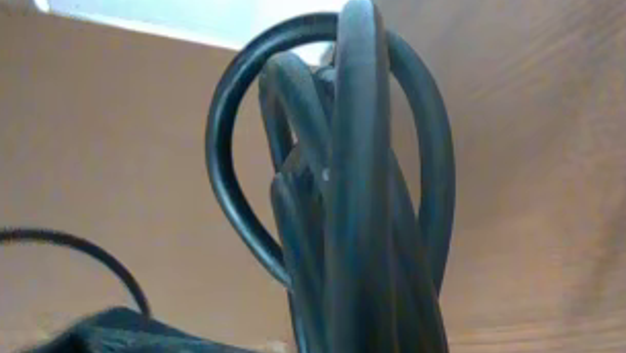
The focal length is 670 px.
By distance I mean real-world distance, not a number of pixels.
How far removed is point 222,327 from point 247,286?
62 millimetres

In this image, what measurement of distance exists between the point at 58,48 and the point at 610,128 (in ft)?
2.633

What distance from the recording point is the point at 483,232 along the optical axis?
1.394ft

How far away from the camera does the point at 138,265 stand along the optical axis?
0.888m

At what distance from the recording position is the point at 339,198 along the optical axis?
0.078 m

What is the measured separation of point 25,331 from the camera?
84.0cm

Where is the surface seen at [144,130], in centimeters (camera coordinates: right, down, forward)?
(-21.6, -5.9, 93.7)

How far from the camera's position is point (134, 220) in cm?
90.2

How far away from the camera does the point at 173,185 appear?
3.038 ft

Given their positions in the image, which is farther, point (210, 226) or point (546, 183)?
point (210, 226)

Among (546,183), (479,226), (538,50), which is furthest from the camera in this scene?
(479,226)

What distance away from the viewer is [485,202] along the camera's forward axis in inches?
16.82

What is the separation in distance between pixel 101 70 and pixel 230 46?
173 mm

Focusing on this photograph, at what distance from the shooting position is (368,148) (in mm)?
80

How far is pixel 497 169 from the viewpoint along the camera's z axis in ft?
1.369

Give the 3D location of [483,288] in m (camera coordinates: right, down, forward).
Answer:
(0.110, 0.072, 0.414)

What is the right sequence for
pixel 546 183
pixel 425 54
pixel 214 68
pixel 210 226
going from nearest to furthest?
pixel 546 183
pixel 425 54
pixel 210 226
pixel 214 68

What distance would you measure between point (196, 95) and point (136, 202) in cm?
16.9

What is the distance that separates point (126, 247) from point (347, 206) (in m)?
0.852

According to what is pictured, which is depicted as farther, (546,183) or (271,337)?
(271,337)

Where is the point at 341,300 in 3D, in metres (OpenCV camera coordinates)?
(0.003, 0.014, 0.072)

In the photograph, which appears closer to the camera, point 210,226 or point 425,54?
point 425,54

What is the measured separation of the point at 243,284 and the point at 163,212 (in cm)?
13.9
